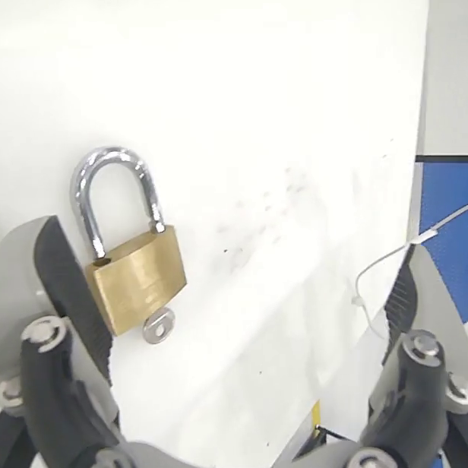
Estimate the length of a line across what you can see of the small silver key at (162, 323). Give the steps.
Physical size ≈ 2.0 cm
Endpoints: (144, 338), (174, 314)
Size in pixels = √((174 - 144)² + (338 - 314)²) = 38 px
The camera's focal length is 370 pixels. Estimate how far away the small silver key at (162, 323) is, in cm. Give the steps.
Depth = focal length × physical size / size in pixels = 370 × 2.0 / 38 = 19.5 cm
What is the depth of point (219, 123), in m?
0.206
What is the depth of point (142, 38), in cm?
15.6
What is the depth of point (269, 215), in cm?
26.8
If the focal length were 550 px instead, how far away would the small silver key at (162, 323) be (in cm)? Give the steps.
Depth = focal length × physical size / size in pixels = 550 × 2.0 / 38 = 28.9 cm
